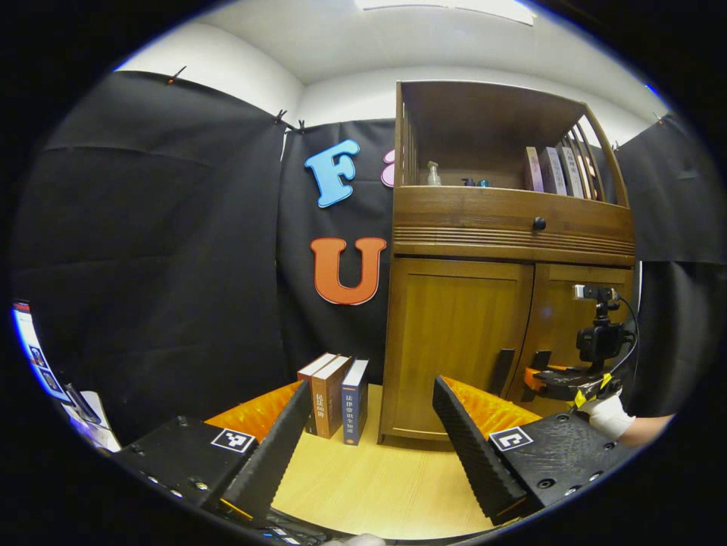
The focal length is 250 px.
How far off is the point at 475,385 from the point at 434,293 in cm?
23.9

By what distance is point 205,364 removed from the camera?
638 mm

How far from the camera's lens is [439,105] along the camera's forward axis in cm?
50.8

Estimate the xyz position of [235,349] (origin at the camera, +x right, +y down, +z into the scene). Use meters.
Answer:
(-0.470, 0.313, 0.752)

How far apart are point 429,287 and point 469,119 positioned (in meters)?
0.612

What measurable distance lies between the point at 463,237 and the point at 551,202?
0.655ft

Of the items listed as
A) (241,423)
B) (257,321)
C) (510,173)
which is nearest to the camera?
(241,423)

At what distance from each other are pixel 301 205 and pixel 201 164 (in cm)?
46.8

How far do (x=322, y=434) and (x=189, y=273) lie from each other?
2.198ft

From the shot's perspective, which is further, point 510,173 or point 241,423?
point 510,173

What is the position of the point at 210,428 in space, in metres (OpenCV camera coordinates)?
(-0.065, 0.072, 0.064)

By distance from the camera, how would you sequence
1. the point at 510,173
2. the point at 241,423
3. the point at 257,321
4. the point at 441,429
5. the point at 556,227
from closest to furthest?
the point at 241,423 < the point at 556,227 < the point at 441,429 < the point at 510,173 < the point at 257,321

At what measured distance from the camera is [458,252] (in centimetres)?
39.5

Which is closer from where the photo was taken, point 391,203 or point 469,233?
point 469,233

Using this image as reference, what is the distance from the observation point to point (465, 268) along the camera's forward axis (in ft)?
1.296

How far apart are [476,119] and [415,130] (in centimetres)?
20.2

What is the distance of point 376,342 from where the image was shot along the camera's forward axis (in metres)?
0.936

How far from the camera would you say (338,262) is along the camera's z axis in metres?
0.947

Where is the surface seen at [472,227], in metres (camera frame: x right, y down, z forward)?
(0.189, -0.092, 0.386)

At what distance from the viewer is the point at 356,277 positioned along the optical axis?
0.936 m

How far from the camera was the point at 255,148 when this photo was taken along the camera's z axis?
2.543ft

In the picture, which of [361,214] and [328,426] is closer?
[328,426]

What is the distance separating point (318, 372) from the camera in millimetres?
521
